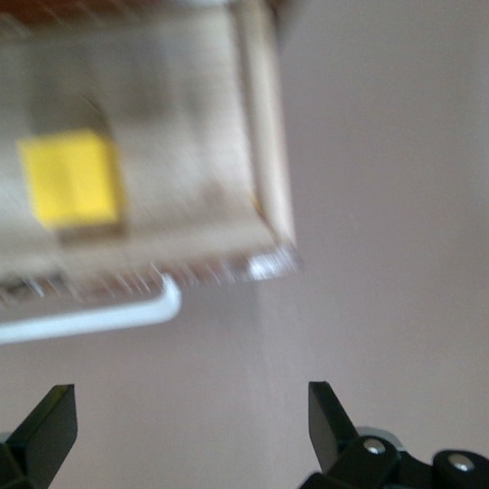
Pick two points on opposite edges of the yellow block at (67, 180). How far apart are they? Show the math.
Actual size ≈ 5.7 cm
Edge pixels: (28, 187), (119, 172)
Size in the image = √((119 - 28)² + (187 - 172)²) = 92 px
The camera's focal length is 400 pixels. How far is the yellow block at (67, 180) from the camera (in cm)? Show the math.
Depth = focal length · actual size / size in the image = 400 · 5.7 / 92 = 24.8 cm
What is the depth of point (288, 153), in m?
0.410
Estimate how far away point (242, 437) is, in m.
0.450
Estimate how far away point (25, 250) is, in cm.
29.4
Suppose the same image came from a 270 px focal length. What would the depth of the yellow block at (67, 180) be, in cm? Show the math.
Depth = focal length · actual size / size in the image = 270 · 5.7 / 92 = 16.7 cm
